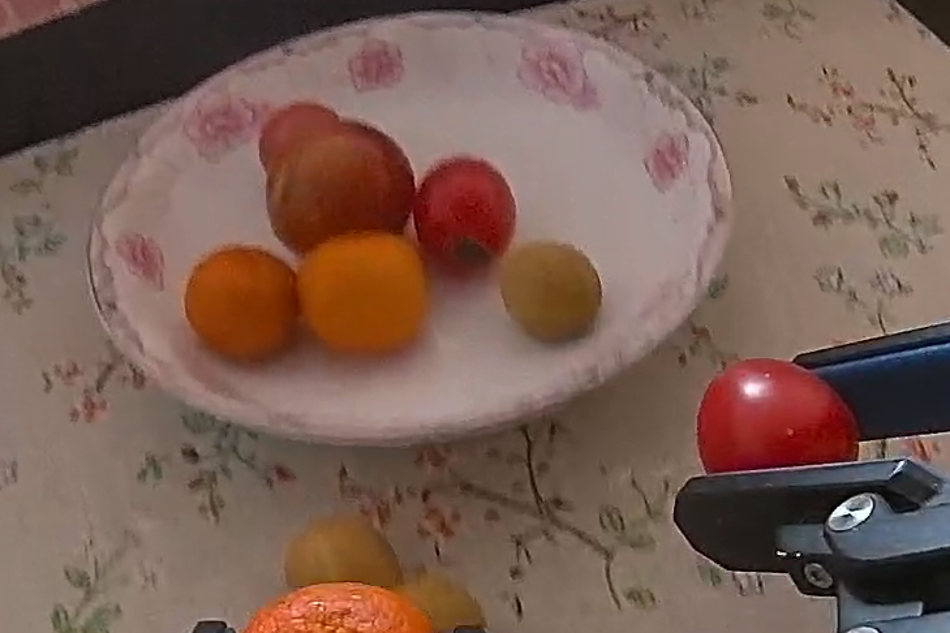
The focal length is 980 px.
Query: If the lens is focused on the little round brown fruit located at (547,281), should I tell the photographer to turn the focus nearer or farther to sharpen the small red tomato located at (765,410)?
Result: nearer
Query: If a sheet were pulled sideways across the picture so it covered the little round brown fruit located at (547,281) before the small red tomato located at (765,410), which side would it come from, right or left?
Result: left
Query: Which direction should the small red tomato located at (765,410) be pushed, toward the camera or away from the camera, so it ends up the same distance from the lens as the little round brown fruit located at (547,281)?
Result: away from the camera
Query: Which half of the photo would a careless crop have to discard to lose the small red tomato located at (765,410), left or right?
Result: right
